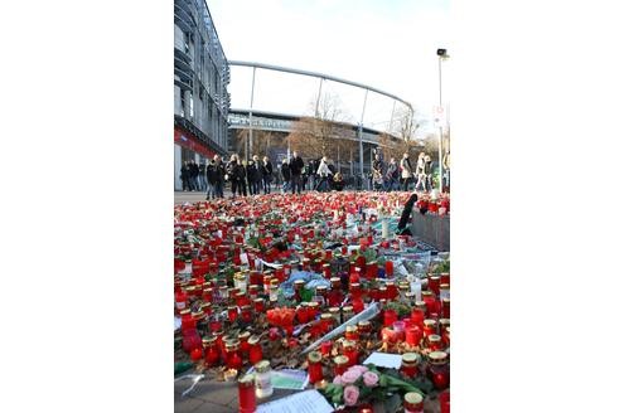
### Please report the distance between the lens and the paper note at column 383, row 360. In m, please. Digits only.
3.422

